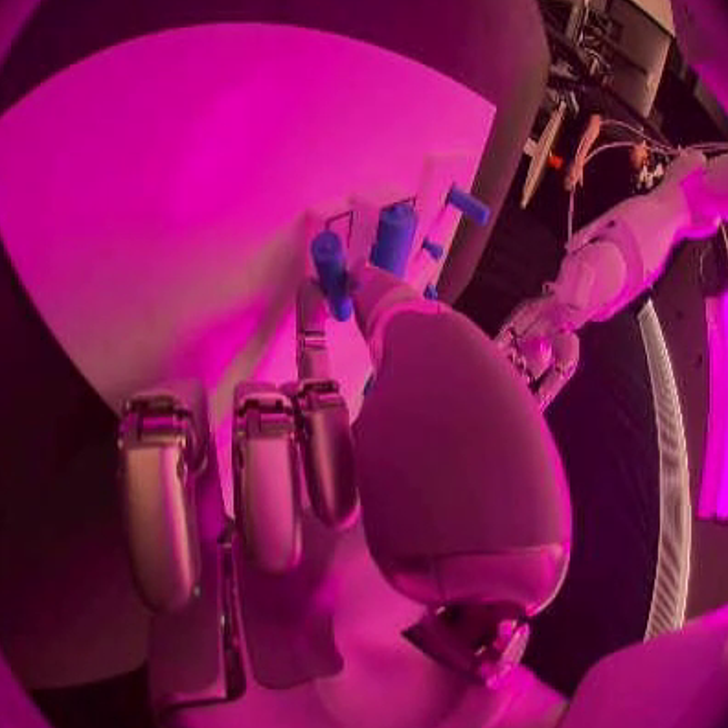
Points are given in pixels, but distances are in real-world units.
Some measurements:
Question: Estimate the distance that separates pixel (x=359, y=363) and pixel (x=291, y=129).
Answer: about 215 millimeters

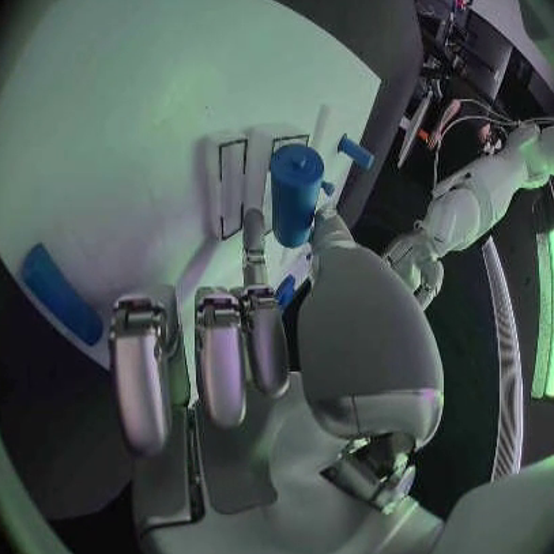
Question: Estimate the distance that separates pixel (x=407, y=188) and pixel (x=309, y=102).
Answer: about 1743 millimeters

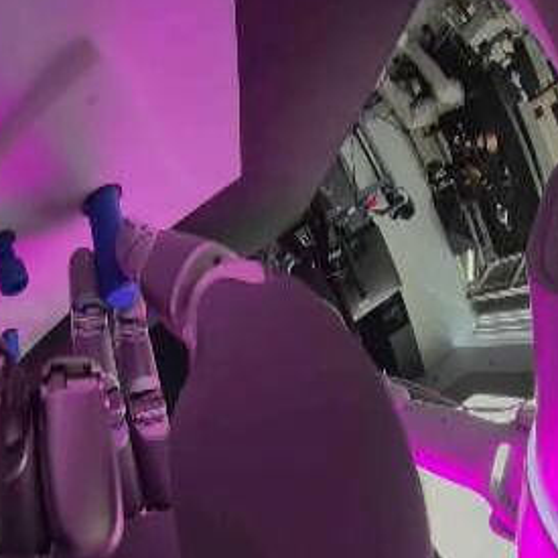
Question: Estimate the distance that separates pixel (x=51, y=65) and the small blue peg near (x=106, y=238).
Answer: about 69 millimeters

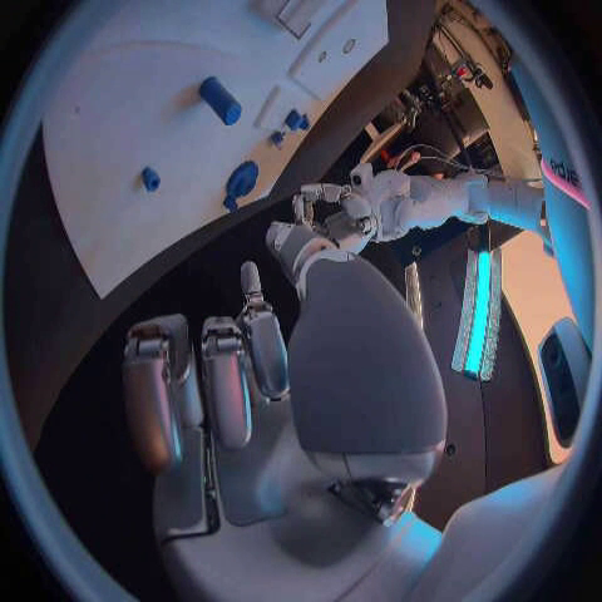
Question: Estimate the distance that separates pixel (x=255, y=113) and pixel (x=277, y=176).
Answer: about 223 millimeters

